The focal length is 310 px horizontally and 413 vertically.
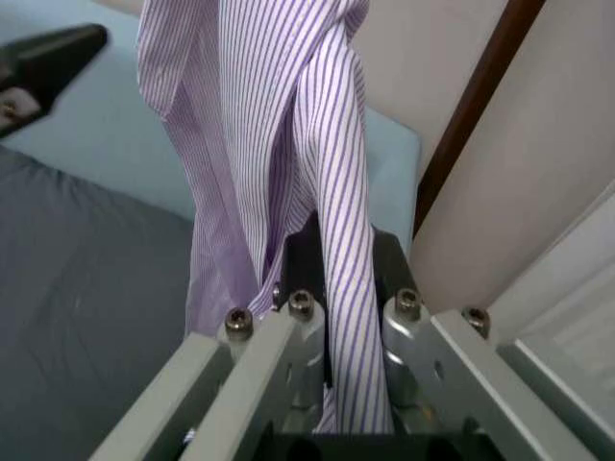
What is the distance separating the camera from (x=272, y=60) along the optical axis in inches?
4.92

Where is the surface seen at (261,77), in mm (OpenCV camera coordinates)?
(-18, -49, 131)

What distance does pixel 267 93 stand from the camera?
13.0 centimetres

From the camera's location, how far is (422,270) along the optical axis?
987 millimetres

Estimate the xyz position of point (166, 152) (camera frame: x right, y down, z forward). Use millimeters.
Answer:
(-369, -162, 832)

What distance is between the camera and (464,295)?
1.008 m

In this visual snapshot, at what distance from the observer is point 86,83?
0.751m

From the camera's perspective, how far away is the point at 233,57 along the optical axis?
0.141 m

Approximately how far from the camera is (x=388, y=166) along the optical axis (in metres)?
0.703

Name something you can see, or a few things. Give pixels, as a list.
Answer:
- striped cloth (327,193)

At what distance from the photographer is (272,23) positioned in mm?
123
